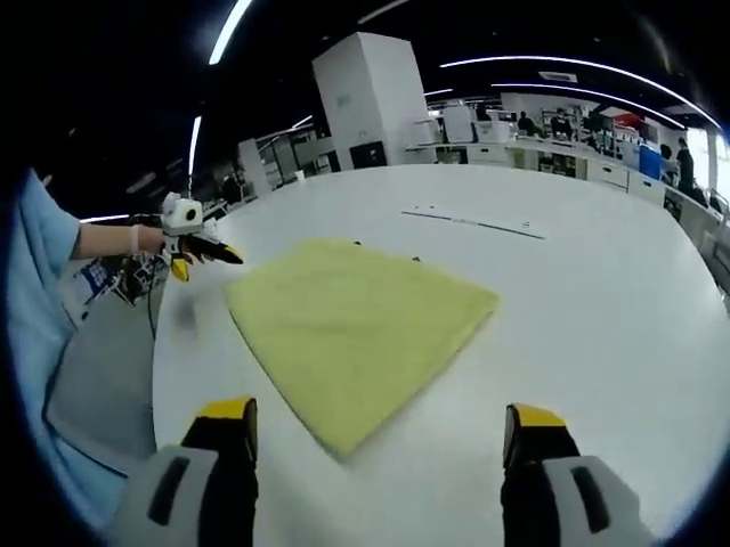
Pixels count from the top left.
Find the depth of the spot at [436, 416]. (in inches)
5.9
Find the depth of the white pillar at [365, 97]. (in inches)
81.0
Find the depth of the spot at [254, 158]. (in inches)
184.1
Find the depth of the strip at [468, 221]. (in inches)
15.5
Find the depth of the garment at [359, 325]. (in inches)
9.3
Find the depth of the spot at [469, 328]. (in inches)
7.8
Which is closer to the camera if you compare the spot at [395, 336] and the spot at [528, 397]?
spot at [528, 397]
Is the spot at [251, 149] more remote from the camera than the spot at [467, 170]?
Yes
